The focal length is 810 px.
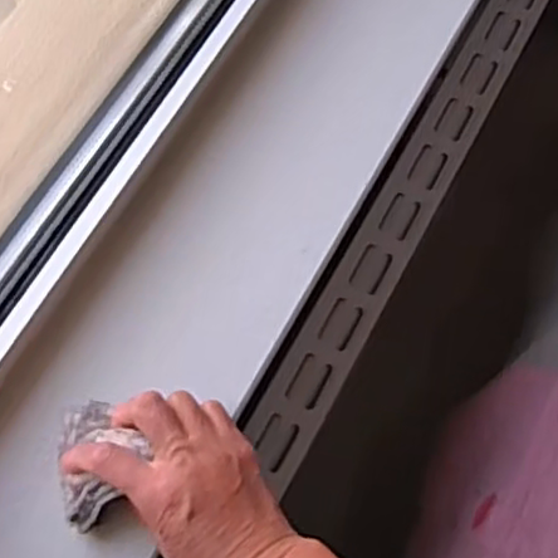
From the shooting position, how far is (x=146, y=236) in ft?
1.964

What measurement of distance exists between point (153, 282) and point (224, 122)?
0.141 meters

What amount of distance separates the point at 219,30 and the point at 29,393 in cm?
29.6

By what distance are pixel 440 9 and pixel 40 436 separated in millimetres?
455

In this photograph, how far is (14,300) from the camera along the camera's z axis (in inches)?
21.27

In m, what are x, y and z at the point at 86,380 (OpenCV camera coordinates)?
(-0.133, 0.067, 0.566)

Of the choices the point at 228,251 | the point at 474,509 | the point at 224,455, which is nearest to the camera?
the point at 224,455

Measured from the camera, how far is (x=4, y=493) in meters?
0.547

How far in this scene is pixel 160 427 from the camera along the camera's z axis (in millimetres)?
509

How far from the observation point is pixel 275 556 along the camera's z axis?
1.578 feet

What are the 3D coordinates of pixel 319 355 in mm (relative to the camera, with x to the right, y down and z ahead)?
(40, 73, 839)

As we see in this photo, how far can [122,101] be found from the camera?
578mm

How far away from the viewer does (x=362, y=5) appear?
2.202 ft

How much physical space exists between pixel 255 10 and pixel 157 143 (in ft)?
0.438

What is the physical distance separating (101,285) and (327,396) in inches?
12.51

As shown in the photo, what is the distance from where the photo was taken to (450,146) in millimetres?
892

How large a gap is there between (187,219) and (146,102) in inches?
3.64

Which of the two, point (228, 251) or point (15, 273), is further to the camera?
point (228, 251)

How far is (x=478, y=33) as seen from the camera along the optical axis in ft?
3.034

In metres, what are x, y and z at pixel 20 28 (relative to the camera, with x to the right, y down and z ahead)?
(-0.222, -0.215, 0.668)

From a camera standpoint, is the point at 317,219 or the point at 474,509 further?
the point at 474,509

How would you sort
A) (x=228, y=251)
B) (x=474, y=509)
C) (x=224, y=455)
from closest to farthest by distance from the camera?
(x=224, y=455)
(x=228, y=251)
(x=474, y=509)

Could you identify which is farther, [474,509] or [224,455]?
[474,509]
